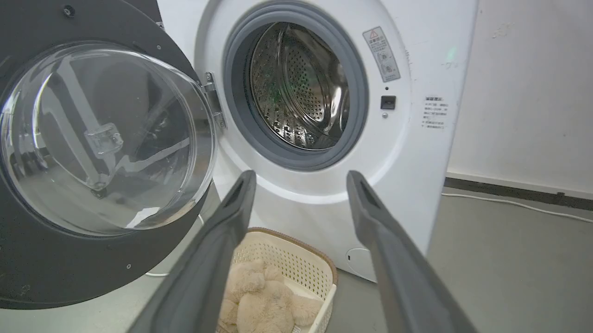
Say which is more distant from the camera: point x=357, y=31 or point x=300, y=228.
Answer: Point x=300, y=228
Where in the image do you see a washing machine, and how far from the camera (in centimetres)? If something is missing from the image, reply skip.
Answer: x=417, y=138, 35.3 cm
